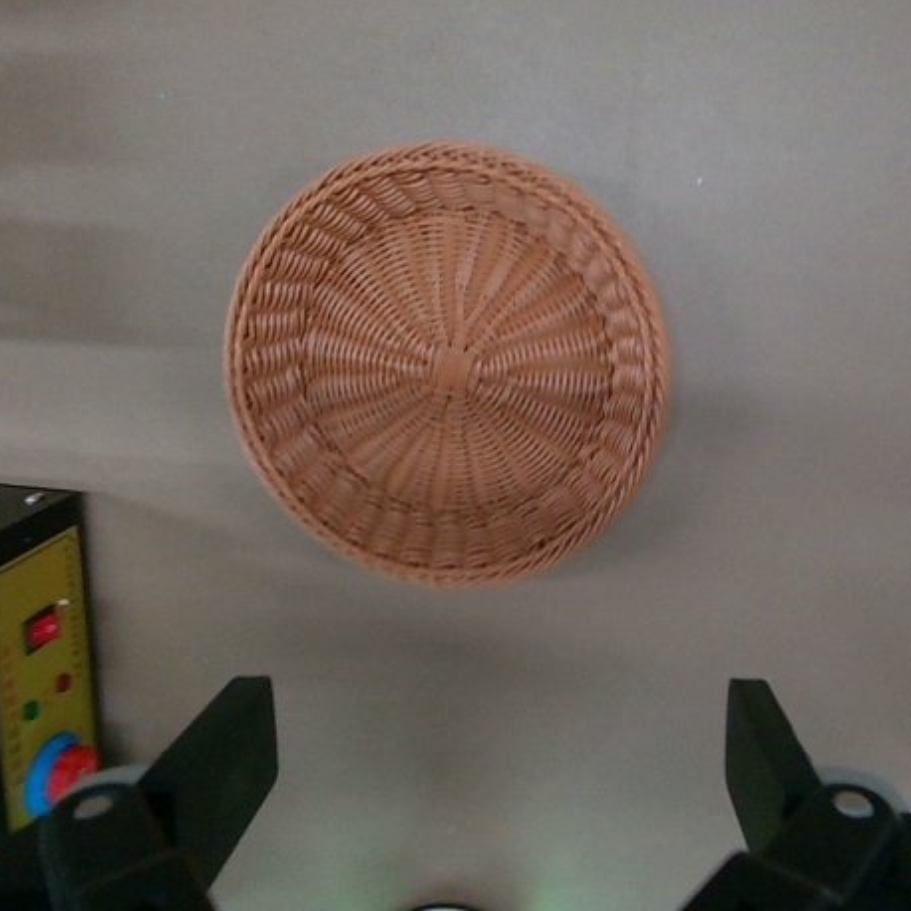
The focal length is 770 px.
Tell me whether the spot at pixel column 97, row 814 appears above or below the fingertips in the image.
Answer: below
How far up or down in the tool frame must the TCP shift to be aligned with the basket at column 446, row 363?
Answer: up 4.5 cm
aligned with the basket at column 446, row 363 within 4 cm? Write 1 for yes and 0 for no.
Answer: 0
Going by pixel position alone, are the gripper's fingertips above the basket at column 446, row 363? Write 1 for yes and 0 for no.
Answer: 0
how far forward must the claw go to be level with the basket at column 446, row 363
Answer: 39.0 cm
